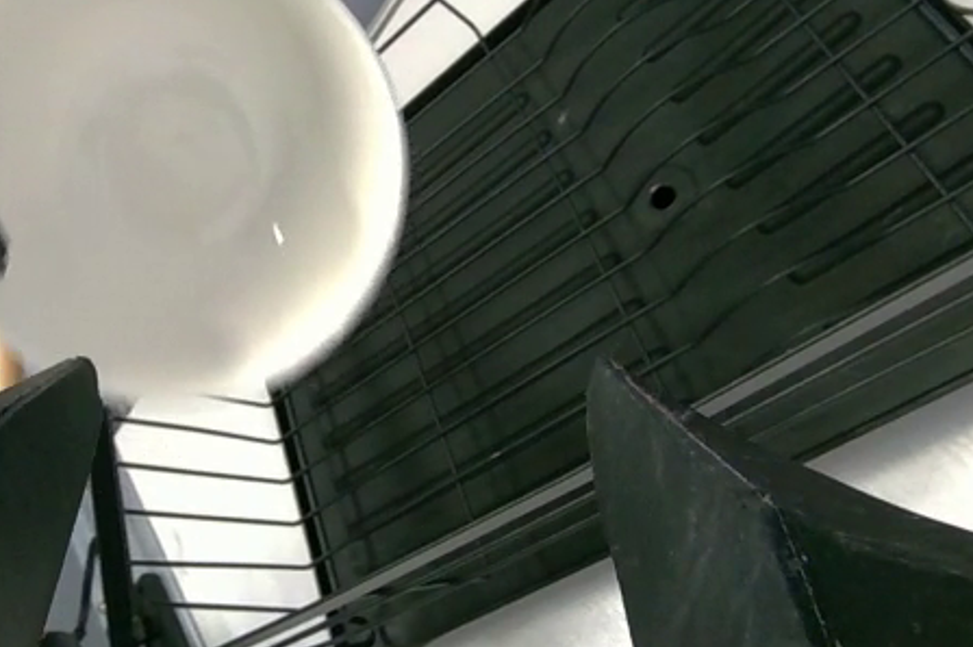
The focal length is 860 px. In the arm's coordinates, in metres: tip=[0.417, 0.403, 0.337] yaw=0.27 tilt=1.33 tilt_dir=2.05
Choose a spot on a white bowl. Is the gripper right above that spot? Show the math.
White bowl: at (161, 103)
Where the gripper would land: (820, 516)
Error right in the picture ≈ -0.067 m
Error up in the picture ≈ 0.086 m
Picture right, in the arm's axes = (cos(yaw), sin(yaw)) = (cos(0.27), sin(0.27)) = (0.964, 0.267)
Picture up, in the arm's axes = (-sin(yaw), cos(yaw)) = (-0.267, 0.964)
Move = error right × picture right + error up × picture up = -0.067 × (0.964, 0.267) + 0.086 × (-0.267, 0.964) = (-0.088, 0.065) m
New position = tip + move = (0.417, 0.403) + (-0.088, 0.065) = (0.329, 0.468) m
Distance to move = √((-0.088)² + 0.065²) = 0.109 m
Lined up (within 0.02 m)? 0.109 ≥ 0.02, so no
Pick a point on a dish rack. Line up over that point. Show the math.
Dish rack: at (726, 118)
Where the gripper would land: (820, 516)
Error right in the picture ≈ -0.008 m
Error up in the picture ≈ 0.192 m
Picture right, in the arm's axes = (cos(yaw), sin(yaw)) = (cos(0.27), sin(0.27)) = (0.964, 0.267)
Picture up, in the arm's axes = (-sin(yaw), cos(yaw)) = (-0.267, 0.964)
Move = error right × picture right + error up × picture up = -0.008 × (0.964, 0.267) + 0.192 × (-0.267, 0.964) = (-0.059, 0.183) m
New position = tip + move = (0.417, 0.403) + (-0.059, 0.183) = (0.358, 0.586) m
Distance to move = √((-0.059)² + 0.183²) = 0.192 m
Lined up before the move (within 0.02 m)? 0.192 ≥ 0.02, so no
